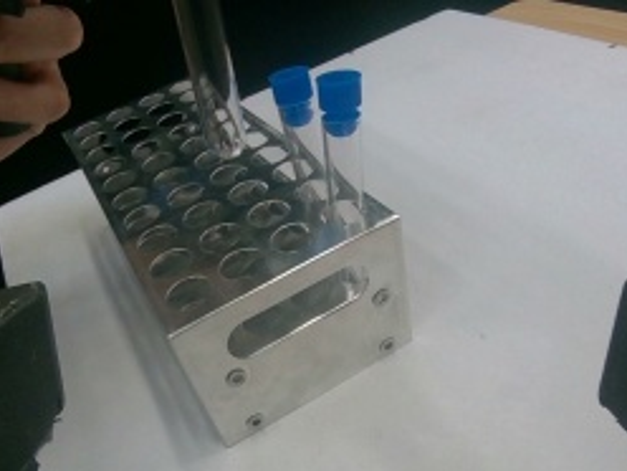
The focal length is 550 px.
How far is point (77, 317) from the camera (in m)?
0.34
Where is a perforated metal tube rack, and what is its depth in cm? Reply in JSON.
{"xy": [276, 297], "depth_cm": 20.9}
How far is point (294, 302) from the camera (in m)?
0.23
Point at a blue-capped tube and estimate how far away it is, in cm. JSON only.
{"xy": [337, 82], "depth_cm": 19.2}
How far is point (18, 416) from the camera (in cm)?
7.0
